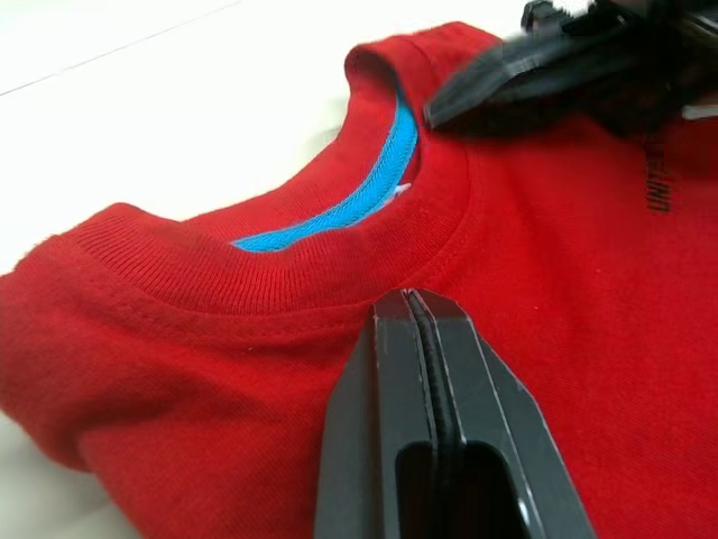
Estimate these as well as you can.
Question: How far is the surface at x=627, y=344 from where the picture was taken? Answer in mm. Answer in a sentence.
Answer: Relative to the camera, the surface at x=627, y=344 sits at a depth of 102 mm.

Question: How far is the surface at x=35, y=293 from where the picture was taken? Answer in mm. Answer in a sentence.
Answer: Relative to the camera, the surface at x=35, y=293 sits at a depth of 87 mm.

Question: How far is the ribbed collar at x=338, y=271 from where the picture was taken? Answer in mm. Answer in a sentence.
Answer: Relative to the camera, the ribbed collar at x=338, y=271 sits at a depth of 104 mm.

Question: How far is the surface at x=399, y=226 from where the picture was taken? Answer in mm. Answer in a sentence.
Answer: Relative to the camera, the surface at x=399, y=226 sits at a depth of 114 mm.

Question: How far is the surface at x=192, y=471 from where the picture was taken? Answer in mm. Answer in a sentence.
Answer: Relative to the camera, the surface at x=192, y=471 sits at a depth of 77 mm.

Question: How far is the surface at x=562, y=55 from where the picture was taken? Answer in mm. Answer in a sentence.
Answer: Relative to the camera, the surface at x=562, y=55 sits at a depth of 134 mm.

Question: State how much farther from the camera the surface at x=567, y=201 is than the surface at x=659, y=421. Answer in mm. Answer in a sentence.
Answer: The camera's distance to the surface at x=567, y=201 is greater than its distance to the surface at x=659, y=421 by 41 mm.

